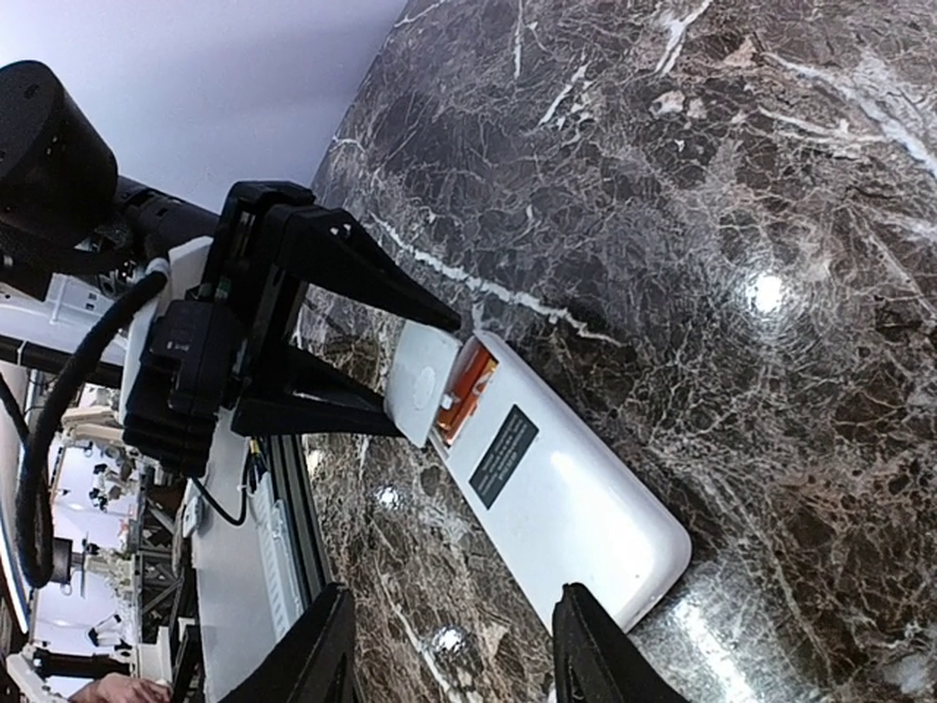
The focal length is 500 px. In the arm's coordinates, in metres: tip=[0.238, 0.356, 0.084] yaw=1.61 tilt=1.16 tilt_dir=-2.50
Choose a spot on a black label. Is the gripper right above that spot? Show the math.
Black label: at (508, 447)
Spot straight below the gripper: (616, 586)
Gap right in the picture ~ -0.043 m
Gap up in the picture ~ 0.050 m
Picture right, in the arm's axes = (cos(yaw), sin(yaw)) = (cos(1.61), sin(1.61)) = (-0.039, 0.999)
Picture up, in the arm's axes = (-sin(yaw), cos(yaw)) = (-0.999, -0.039)
Move = gap right * picture right + gap up * picture up = -0.043 * (-0.039, 0.999) + 0.050 * (-0.999, -0.039) = (-0.048, -0.045) m
New position = tip + move = (0.238, 0.356) + (-0.048, -0.045) = (0.190, 0.311) m
Distance to move = sqrt((-0.048)**2 + (-0.045)**2) = 0.066 m
Lined up (within 0.02 m)? 0.066 >= 0.02, so no
